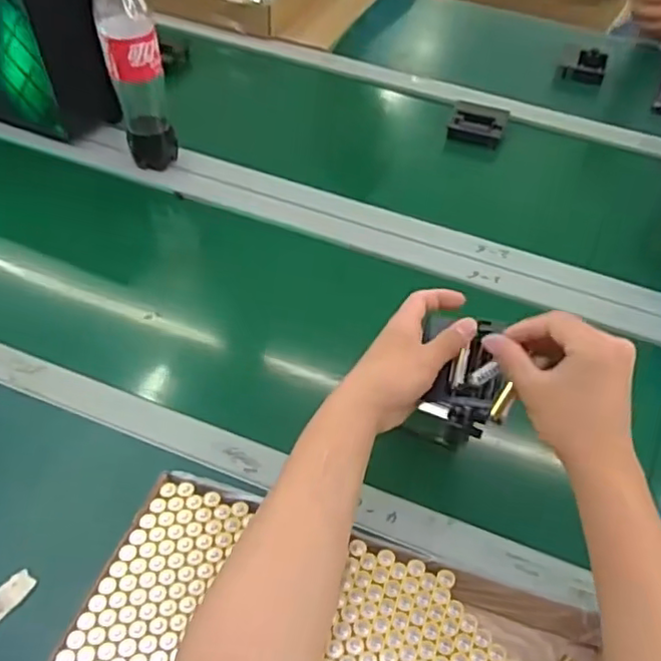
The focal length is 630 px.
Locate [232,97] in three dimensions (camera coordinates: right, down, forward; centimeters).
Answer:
(-18.3, -43.1, 134.5)

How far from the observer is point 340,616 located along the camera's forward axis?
43.5cm

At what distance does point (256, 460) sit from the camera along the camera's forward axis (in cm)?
59.0

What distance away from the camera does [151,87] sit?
0.850m

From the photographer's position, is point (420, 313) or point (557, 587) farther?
point (420, 313)

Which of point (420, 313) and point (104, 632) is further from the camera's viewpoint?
point (420, 313)

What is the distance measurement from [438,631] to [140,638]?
215 millimetres

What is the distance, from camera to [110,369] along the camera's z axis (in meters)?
1.195

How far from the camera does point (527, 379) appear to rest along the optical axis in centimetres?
47.1

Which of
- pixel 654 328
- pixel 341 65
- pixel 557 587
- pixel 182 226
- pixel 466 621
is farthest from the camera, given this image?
pixel 341 65

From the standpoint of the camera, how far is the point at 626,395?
441mm

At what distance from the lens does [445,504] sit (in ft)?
2.346

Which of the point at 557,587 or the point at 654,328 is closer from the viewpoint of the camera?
the point at 557,587

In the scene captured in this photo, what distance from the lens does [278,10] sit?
1.195 metres

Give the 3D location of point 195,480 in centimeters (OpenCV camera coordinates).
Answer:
(-11.0, 12.7, 51.3)

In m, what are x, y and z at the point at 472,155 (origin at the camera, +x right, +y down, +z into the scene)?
(0.225, -0.258, 1.035)

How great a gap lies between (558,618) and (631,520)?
0.100 m

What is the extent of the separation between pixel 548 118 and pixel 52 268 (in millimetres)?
899

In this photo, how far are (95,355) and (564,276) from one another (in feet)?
2.704

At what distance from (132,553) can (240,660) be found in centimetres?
15.8

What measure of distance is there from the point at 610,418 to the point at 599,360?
0.042 metres

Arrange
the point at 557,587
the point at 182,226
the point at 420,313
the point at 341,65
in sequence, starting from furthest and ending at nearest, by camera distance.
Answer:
the point at 341,65 → the point at 182,226 → the point at 420,313 → the point at 557,587

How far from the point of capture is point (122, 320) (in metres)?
1.252
